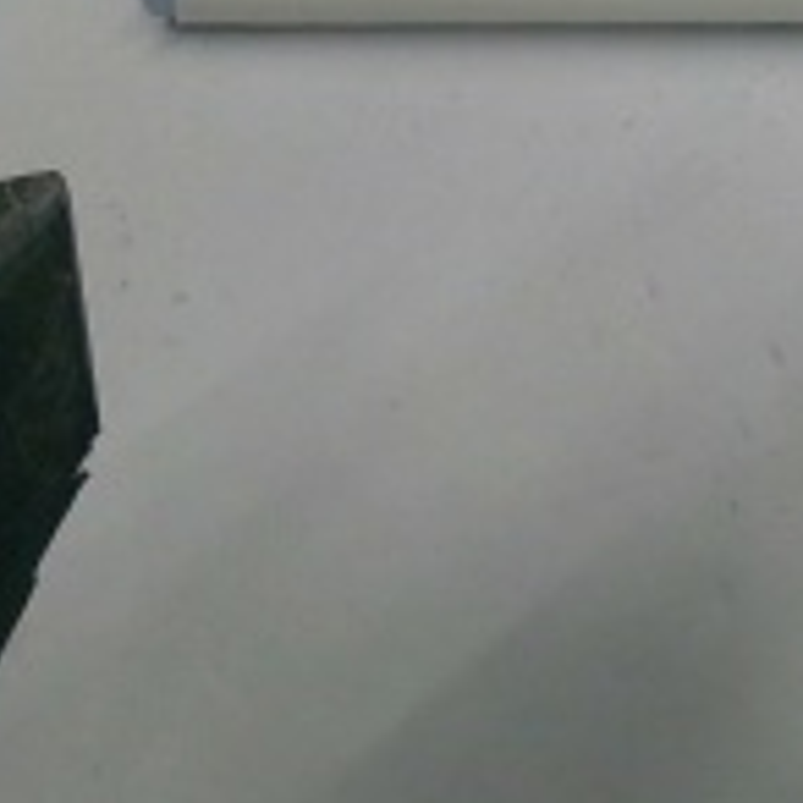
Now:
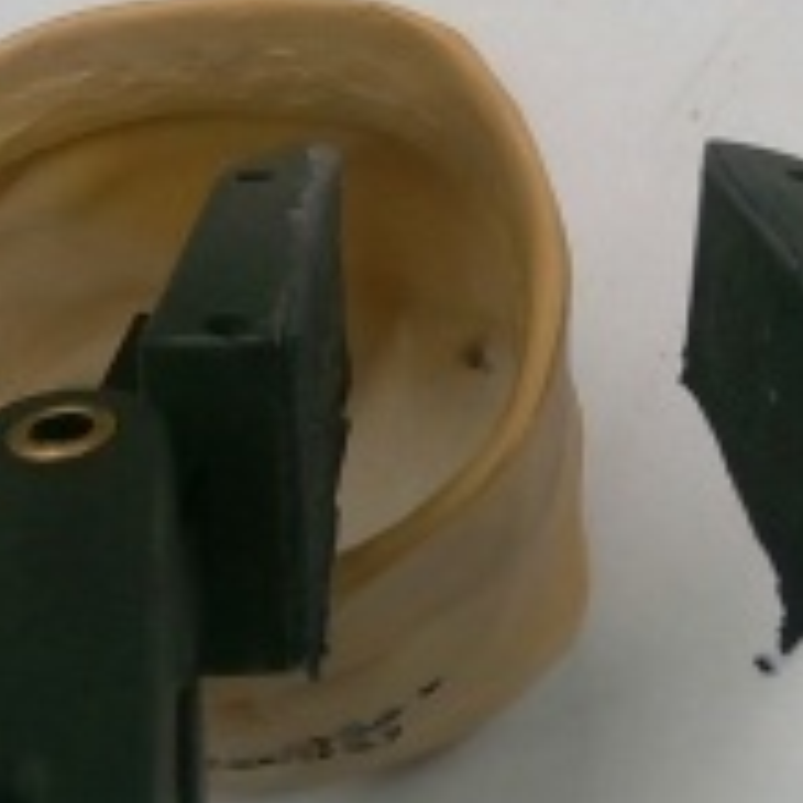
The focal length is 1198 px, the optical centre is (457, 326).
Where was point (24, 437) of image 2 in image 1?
on the gripper
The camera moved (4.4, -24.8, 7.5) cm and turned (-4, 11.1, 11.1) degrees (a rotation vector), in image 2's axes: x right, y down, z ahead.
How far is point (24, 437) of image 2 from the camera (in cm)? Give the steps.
Match in image 1: it moves with the camera, so can't triangulate
Depth ≈ 7.6 cm
